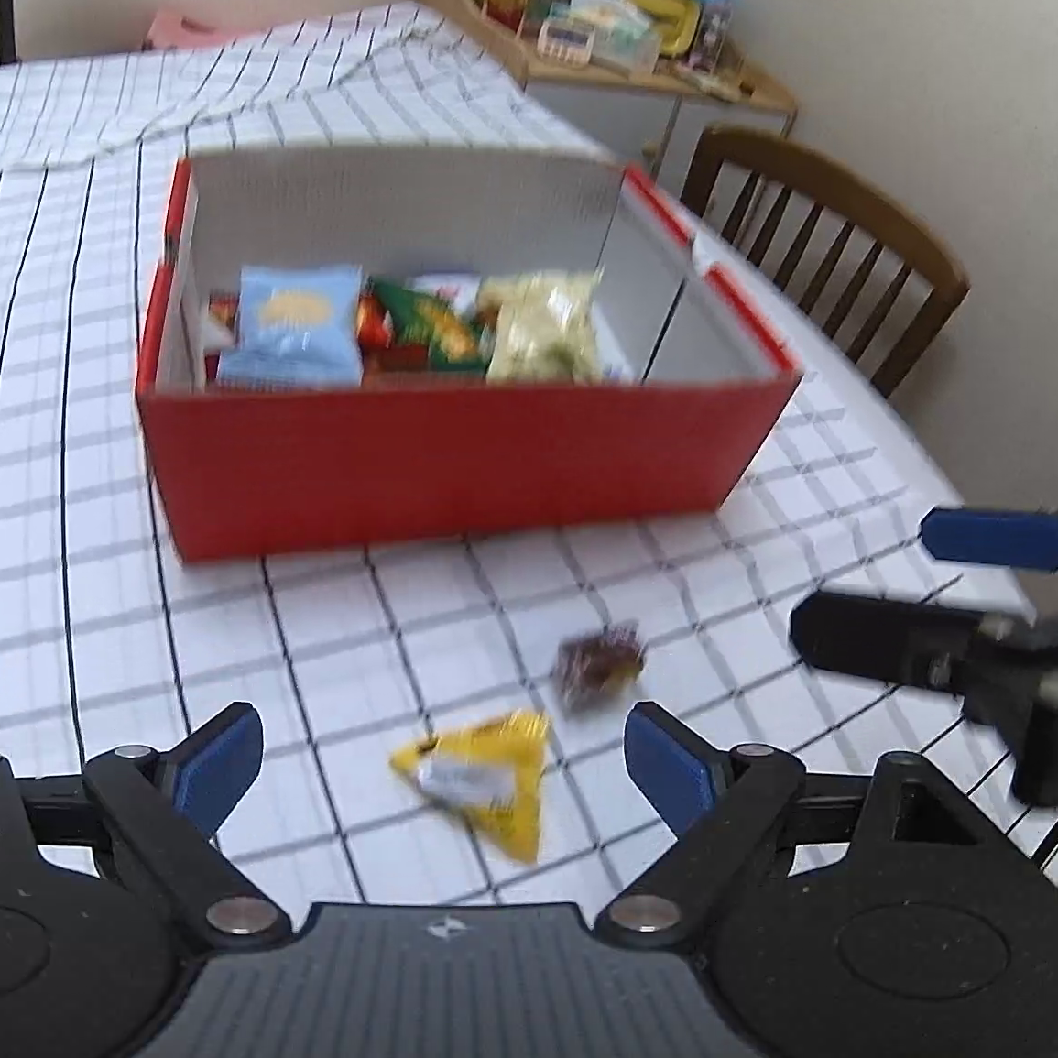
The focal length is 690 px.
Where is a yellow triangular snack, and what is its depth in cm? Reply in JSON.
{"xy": [483, 778], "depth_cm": 23.8}
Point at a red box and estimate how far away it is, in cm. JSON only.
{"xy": [452, 462], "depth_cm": 27.7}
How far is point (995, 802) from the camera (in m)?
0.281
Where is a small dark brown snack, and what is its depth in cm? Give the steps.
Location: (597, 663)
Edges: (553, 683), (646, 652)
Apparent size = sqrt((646 - 553)^2 + (683 - 652)^2) = 98 px
True size ≈ 4.1 cm
Depth = focal length * true size / apparent size = 690 * 4.1 / 98 = 28.9 cm
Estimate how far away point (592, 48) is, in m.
0.821
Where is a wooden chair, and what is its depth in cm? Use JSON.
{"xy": [867, 201], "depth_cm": 77.2}
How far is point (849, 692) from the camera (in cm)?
31.4
